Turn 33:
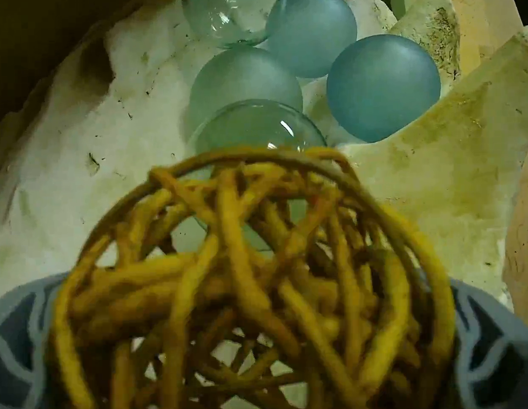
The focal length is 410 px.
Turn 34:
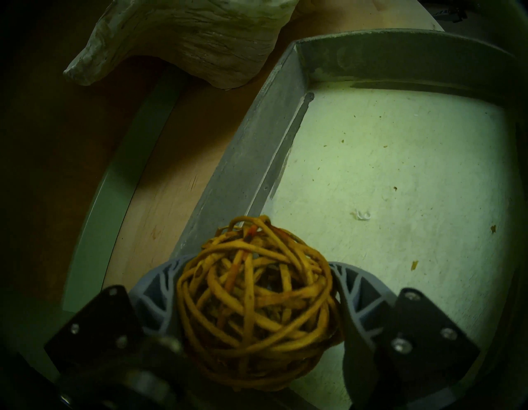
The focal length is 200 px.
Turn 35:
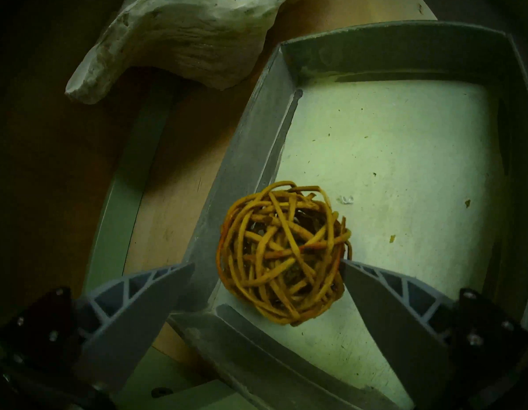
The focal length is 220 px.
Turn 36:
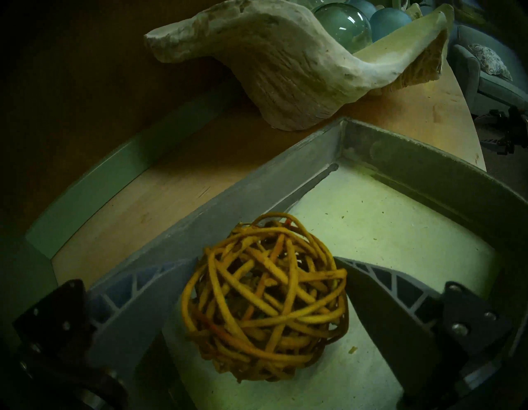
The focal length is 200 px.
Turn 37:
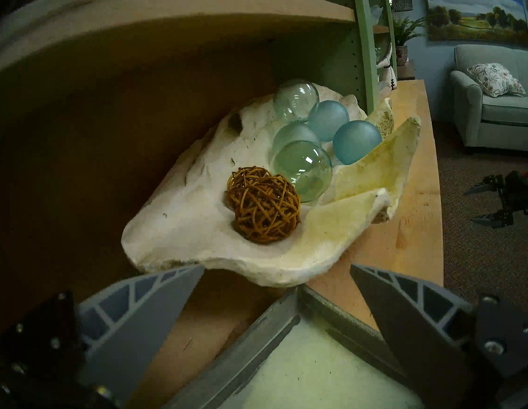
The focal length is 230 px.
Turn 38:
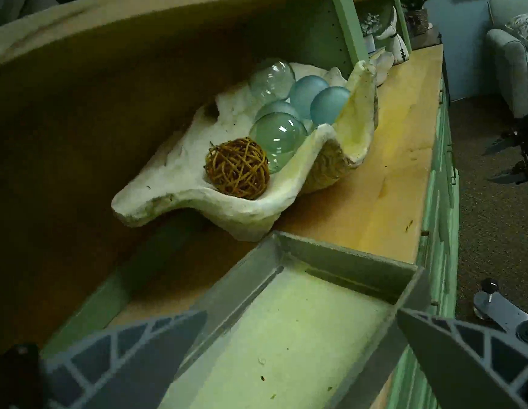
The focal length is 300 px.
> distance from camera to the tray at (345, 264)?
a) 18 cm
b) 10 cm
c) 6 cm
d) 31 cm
d)
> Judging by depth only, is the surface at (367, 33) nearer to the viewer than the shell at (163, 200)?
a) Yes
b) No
b)
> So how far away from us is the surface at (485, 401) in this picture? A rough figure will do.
5 cm.
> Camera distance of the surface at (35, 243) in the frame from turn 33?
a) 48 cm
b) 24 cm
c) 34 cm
b)
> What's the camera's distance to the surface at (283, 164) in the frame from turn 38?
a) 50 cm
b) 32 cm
a)
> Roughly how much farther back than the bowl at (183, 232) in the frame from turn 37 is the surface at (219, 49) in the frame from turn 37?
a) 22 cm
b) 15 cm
a)
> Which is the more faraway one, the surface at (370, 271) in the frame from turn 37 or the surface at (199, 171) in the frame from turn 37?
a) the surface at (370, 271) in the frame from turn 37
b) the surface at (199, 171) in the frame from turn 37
b)
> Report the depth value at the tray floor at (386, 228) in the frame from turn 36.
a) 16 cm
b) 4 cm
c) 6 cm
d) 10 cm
a)
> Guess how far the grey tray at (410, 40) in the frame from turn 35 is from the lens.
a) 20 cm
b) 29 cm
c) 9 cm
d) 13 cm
d)
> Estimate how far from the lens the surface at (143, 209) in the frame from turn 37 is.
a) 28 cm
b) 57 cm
a)
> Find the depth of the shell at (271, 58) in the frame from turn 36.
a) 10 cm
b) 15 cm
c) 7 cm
b)
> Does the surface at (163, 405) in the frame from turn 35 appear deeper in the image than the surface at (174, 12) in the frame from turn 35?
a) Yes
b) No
b)
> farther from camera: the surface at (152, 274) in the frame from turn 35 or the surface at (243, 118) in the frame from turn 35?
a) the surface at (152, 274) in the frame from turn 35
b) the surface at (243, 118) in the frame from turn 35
b)
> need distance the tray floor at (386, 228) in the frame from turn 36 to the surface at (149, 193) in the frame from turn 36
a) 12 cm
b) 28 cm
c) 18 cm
b)
